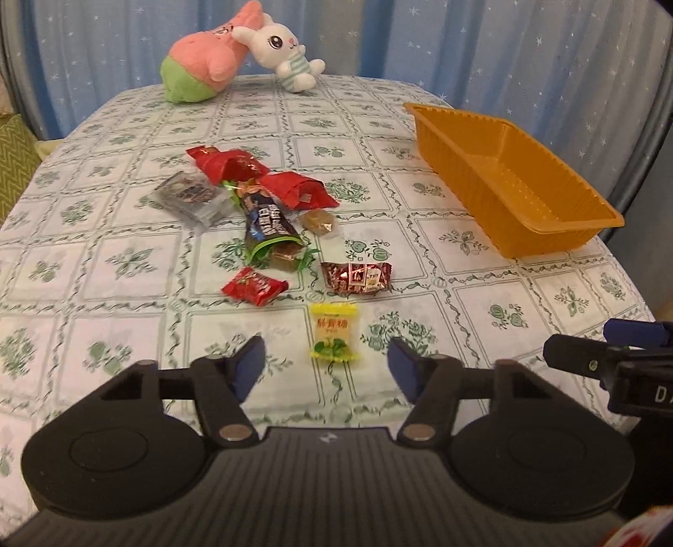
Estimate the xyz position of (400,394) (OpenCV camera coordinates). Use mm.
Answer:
(44, 78, 177)

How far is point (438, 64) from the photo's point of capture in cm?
72.5

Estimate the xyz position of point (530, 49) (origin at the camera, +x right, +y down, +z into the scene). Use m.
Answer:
(0.584, -0.623, 0.599)

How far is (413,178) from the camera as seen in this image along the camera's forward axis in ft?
1.142

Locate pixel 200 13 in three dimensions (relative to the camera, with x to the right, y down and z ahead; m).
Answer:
(-0.374, -0.738, 0.639)

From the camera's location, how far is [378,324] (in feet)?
0.691

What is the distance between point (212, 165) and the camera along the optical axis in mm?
283

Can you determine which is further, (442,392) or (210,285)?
(210,285)

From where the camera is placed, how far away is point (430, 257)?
25.9 cm

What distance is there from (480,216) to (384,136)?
0.664ft

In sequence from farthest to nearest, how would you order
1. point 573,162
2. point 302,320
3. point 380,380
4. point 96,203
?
point 573,162 > point 96,203 > point 302,320 > point 380,380

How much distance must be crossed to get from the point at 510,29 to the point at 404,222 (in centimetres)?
82.7

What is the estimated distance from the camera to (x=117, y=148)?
13.81 inches

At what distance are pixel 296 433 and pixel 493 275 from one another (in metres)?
0.249

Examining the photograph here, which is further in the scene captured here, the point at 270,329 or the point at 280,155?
the point at 280,155

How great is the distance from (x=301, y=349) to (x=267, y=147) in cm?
27.3

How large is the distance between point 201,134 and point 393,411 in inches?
15.66

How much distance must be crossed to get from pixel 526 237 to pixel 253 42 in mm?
524

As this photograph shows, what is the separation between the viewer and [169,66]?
41.4 centimetres

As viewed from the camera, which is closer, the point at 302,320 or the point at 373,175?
the point at 302,320

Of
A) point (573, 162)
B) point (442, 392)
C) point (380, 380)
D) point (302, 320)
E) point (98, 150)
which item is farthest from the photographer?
point (573, 162)

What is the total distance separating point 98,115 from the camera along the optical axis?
45.7cm

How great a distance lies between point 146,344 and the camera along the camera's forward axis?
7.03 inches
